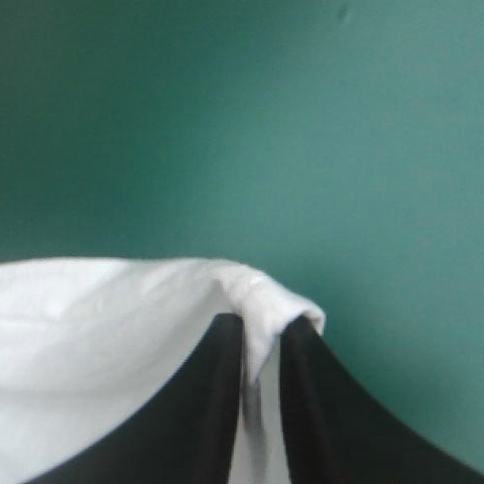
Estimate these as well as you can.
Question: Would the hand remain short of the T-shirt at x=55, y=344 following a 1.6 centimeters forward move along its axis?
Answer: yes

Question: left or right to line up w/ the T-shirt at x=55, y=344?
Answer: Left, I think.

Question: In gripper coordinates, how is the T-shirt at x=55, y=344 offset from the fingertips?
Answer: You'd move 6.8 centimeters left, 2.6 centimeters down and 3.9 centimeters forward.

